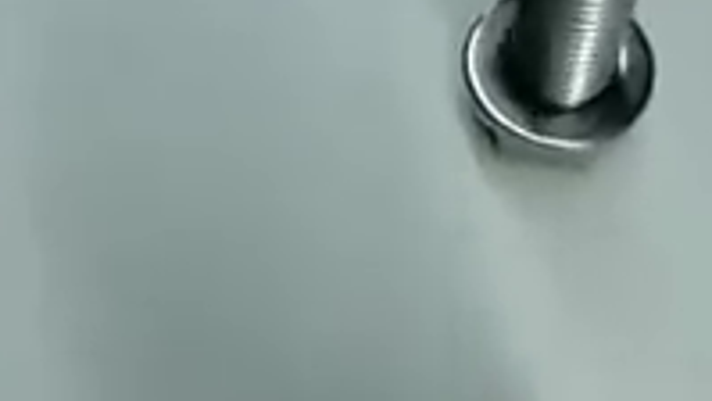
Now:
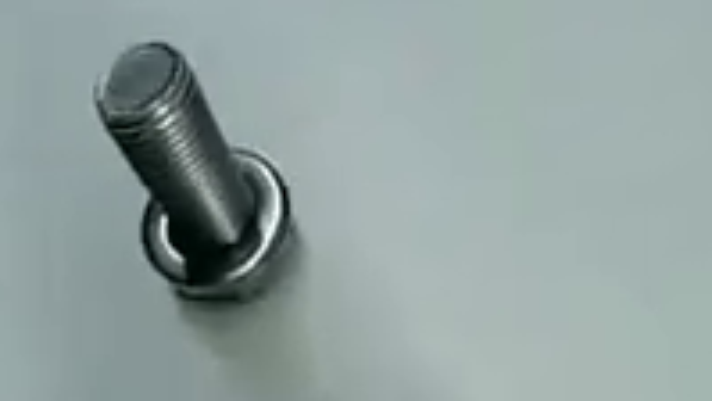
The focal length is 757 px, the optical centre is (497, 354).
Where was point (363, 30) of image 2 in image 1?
out of view
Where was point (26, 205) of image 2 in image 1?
[253, 19]
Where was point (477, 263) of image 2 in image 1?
out of view
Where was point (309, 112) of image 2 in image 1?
out of view
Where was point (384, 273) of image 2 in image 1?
out of view
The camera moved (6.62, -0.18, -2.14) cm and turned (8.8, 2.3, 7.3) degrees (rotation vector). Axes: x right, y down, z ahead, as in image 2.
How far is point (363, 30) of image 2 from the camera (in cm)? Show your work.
In image 1: out of view, so can't triangulate
Depth ~ 20.8 cm
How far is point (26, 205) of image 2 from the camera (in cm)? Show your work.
In image 1: (253, 19)
Lens distortion: too large to triangulate
Depth ~ 18.8 cm
